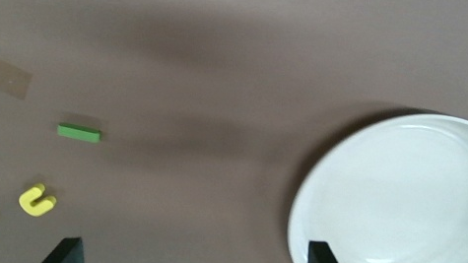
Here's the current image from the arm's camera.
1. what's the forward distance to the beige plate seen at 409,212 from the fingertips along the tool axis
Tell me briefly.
Estimated 0.166 m.
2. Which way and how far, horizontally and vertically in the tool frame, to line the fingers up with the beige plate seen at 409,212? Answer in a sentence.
It's 0.177 m to the right and 0.051 m down.
